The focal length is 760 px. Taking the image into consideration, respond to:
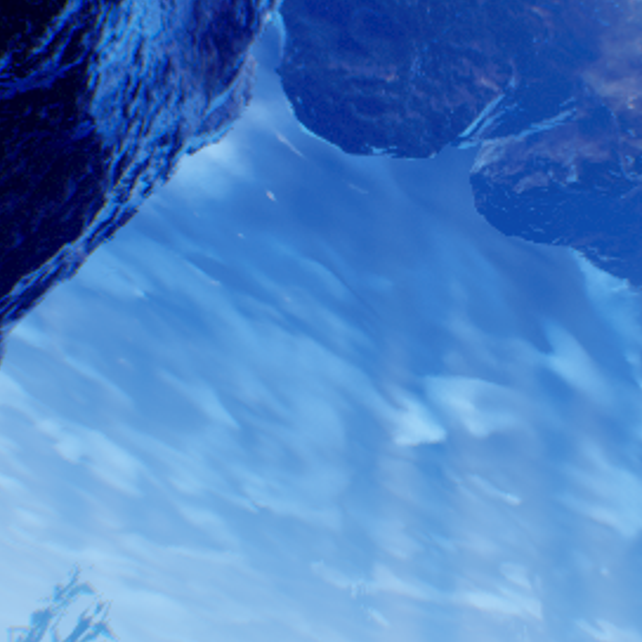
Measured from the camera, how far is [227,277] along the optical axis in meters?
15.0

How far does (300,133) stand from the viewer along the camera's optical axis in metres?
11.3

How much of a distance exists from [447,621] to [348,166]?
2078 centimetres

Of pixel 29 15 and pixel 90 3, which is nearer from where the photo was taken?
pixel 29 15

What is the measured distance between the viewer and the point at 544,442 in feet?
52.5

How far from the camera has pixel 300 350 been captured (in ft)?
53.4

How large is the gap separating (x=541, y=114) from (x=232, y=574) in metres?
26.2

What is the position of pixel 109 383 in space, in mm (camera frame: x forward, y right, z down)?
(20580, -5076, 1398)

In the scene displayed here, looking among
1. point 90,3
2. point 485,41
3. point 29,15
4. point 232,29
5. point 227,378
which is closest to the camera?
point 29,15

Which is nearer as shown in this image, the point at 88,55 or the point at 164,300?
the point at 88,55

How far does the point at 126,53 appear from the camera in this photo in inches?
115

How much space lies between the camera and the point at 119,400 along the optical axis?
2122cm

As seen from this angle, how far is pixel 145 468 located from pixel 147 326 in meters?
8.23

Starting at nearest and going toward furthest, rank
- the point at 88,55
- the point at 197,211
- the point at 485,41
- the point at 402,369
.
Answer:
the point at 88,55
the point at 485,41
the point at 197,211
the point at 402,369

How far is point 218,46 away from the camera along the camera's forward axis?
161 inches

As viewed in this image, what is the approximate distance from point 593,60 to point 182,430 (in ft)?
54.9

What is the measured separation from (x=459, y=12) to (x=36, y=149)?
4.87 meters

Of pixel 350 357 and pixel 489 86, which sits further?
pixel 350 357

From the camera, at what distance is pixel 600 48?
6.55 metres

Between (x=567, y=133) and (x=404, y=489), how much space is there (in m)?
13.8

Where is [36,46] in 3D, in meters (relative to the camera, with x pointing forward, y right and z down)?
(2.38, -0.84, -0.85)

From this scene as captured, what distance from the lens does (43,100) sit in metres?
2.62

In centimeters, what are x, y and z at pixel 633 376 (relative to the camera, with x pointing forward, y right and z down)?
(1317, 569, 100)
